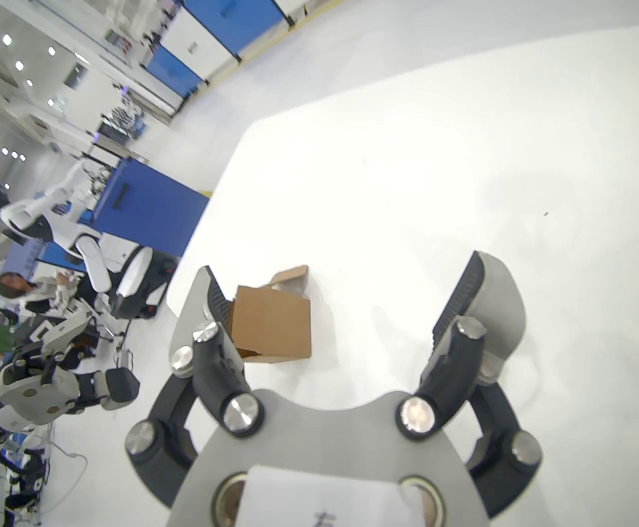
* **the surface at 119,232/the surface at 160,429 farther from lens:** The surface at 119,232.
* **point-to-point distance the surface at 432,223–the surface at 119,232:** 1539 millimetres.
* **farther target (the surface at 587,299, the surface at 102,122):** The surface at 102,122.
* **depth reading for the surface at 392,276:** 294 millimetres.
* **the surface at 432,223 depth estimate:** 290 millimetres.
* **viewer distance to the surface at 283,499:** 44 millimetres.
* **Euclidean the surface at 392,276–the surface at 160,429:** 264 millimetres.
